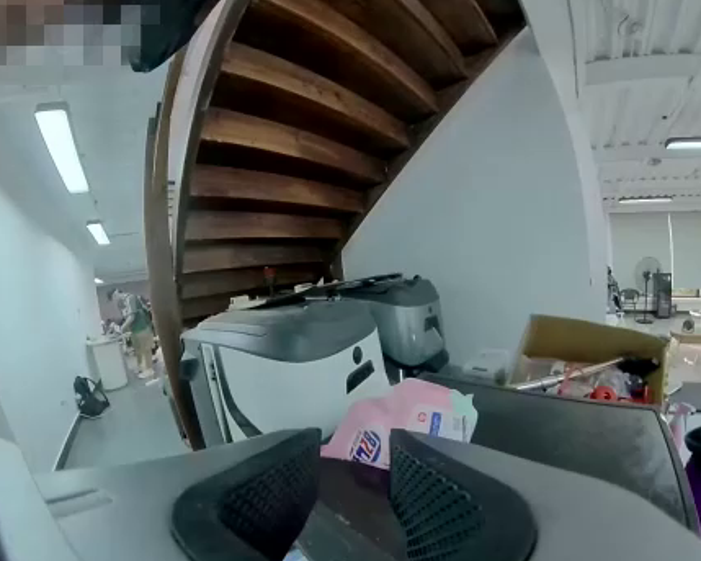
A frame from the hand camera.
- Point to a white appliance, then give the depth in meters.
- x=280, y=368, 0.541 m
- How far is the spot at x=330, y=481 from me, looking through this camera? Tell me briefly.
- The depth is 0.298 m.
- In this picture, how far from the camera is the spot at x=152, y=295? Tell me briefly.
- Approximately 1.229 m.
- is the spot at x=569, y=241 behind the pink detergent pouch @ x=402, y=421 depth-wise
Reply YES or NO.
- YES
